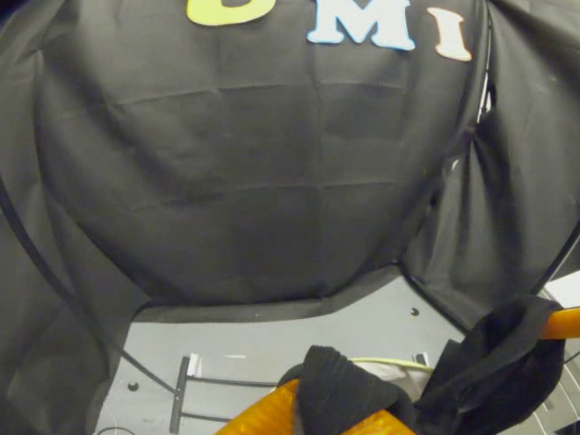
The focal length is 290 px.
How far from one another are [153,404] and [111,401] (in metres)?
0.181

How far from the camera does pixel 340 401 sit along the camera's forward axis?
86 mm

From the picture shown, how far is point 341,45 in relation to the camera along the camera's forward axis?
2.214 ft

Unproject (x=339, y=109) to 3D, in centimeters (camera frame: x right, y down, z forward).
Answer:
(14.3, -37.5, 78.3)

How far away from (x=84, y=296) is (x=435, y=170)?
141.8 cm

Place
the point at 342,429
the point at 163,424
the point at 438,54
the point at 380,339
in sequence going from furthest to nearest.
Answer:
the point at 380,339 > the point at 438,54 > the point at 163,424 > the point at 342,429

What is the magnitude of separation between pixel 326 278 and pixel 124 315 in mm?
830

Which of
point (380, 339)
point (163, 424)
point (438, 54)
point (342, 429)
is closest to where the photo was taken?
point (342, 429)

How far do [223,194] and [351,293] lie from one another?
70.4 cm

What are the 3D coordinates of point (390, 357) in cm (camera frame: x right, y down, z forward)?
(37.1, 58.6, 87.2)

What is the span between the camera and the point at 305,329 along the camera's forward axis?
0.990 meters

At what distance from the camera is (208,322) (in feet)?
3.275

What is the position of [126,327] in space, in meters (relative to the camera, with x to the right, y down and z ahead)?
(-0.654, 0.467, 0.889)

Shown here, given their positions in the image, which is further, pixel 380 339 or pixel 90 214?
pixel 380 339

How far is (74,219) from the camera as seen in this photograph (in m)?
0.750

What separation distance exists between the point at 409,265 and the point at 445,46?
109.9 centimetres

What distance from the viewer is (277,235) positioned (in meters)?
0.950

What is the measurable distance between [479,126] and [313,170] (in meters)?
0.858

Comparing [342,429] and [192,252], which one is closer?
[342,429]

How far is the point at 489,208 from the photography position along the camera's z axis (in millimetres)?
1041

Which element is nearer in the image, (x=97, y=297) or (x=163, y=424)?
(x=163, y=424)

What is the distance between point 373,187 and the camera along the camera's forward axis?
3.045 ft

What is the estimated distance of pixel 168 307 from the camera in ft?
3.398
